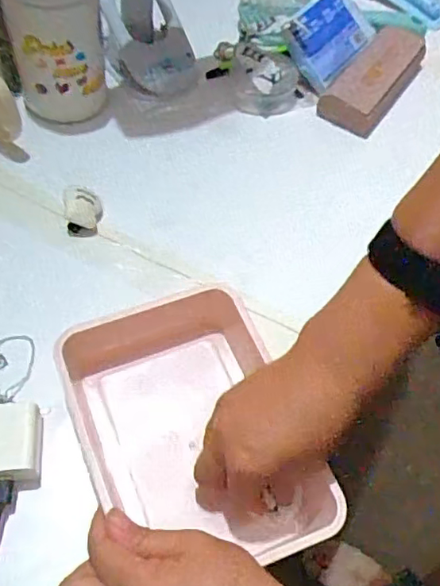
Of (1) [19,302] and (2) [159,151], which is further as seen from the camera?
(2) [159,151]

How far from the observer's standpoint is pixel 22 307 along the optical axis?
1.566 ft

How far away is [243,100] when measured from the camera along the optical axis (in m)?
0.640

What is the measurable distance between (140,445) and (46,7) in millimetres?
391

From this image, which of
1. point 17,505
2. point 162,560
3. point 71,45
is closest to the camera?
point 162,560

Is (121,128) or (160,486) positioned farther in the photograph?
(121,128)

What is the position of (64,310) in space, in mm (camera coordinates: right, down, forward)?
(-133, 15, 478)

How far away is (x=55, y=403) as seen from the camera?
0.426 meters

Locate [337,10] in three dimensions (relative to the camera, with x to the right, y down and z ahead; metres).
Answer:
(0.140, -0.337, 0.690)

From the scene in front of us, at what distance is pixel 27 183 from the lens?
570mm

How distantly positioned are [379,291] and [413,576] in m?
0.158

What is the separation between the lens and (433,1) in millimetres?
768

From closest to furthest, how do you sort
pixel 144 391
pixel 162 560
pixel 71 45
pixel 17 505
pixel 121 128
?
pixel 162 560 → pixel 17 505 → pixel 144 391 → pixel 71 45 → pixel 121 128

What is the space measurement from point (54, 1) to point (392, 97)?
14.38 inches

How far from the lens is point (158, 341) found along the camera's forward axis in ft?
1.540

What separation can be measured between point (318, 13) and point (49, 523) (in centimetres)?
61.3

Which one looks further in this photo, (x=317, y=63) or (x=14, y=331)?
(x=317, y=63)

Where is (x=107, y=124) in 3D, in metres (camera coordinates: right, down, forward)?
(-0.120, -0.178, 0.609)

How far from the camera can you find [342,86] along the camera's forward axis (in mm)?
630

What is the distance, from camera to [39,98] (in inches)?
22.91

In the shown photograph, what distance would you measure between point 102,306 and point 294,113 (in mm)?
343

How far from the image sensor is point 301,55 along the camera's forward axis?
65.8cm

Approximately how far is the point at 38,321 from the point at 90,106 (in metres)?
0.255
